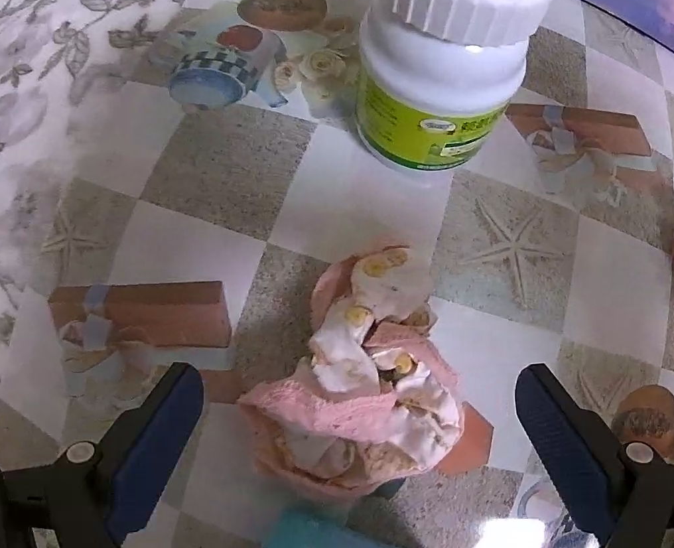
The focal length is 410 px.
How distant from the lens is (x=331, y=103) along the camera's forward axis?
18.2cm

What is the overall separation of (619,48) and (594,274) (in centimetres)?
16.9

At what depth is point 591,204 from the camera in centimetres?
17.0

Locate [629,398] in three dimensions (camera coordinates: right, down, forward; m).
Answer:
(0.137, 0.061, 0.150)

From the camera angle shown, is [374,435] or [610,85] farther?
[610,85]

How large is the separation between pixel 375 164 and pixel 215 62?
0.344 feet

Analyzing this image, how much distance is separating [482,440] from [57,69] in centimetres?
31.7

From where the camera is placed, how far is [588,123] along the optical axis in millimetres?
179

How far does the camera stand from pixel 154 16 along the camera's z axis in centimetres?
19.9

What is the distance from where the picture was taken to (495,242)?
0.167 metres

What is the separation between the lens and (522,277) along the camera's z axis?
0.535 ft

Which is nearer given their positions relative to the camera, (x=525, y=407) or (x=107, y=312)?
(x=525, y=407)

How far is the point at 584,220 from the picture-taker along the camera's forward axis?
6.62 inches

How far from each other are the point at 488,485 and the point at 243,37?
250 millimetres

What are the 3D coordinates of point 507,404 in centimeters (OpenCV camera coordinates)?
(7.0, 5.5, 15.2)

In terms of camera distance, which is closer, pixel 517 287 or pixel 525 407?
pixel 525 407

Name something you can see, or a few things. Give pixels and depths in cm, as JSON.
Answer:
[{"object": "table", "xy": [199, 171], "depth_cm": 17.5}]

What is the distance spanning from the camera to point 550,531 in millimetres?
138
